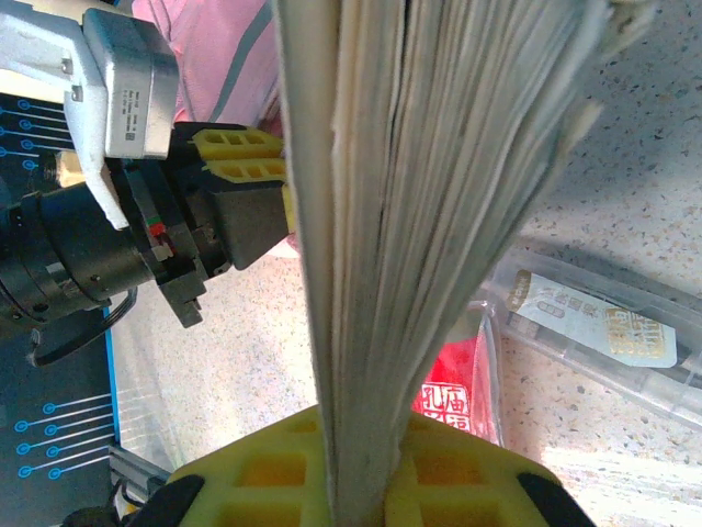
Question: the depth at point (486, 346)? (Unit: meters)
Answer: Approx. 0.224 m.

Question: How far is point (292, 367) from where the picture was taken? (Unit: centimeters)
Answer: Approx. 37.9 cm.

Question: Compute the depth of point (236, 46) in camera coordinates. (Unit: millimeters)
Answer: Approx. 305 mm.

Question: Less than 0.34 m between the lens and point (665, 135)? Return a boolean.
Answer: True

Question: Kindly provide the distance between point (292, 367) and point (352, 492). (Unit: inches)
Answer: Approx. 12.9 in.

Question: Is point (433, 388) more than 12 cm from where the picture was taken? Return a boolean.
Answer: True

